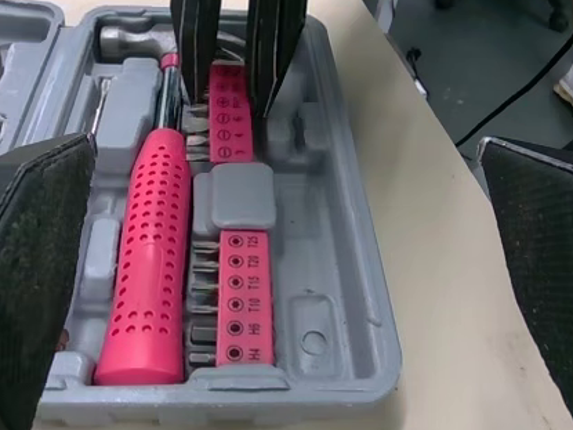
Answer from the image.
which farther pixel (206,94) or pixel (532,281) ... pixel (206,94)
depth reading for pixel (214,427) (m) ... 0.15
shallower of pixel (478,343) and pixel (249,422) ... pixel (249,422)
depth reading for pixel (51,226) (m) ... 0.08
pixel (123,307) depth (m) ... 0.15
